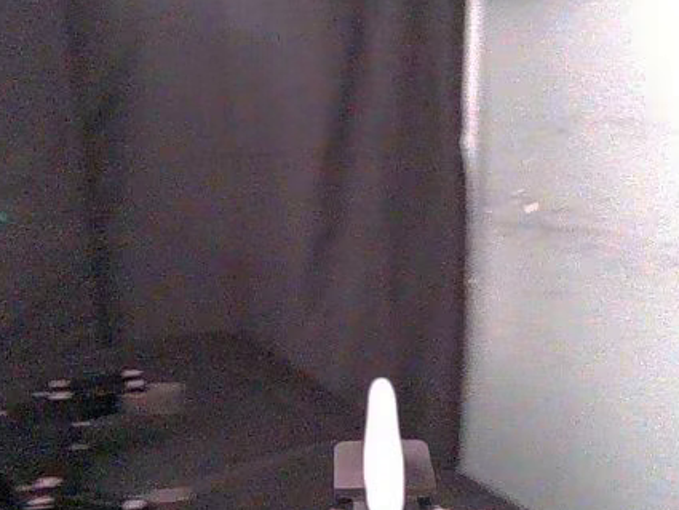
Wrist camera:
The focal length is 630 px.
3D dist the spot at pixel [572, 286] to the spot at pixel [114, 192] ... 22.4 inches
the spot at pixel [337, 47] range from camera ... 31.7 inches
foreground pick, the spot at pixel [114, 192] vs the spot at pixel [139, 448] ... the spot at pixel [139, 448]
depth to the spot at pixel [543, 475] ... 32.8 inches
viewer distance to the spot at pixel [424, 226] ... 33.7 inches
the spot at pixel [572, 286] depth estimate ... 30.0 inches
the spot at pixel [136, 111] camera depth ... 29.6 inches
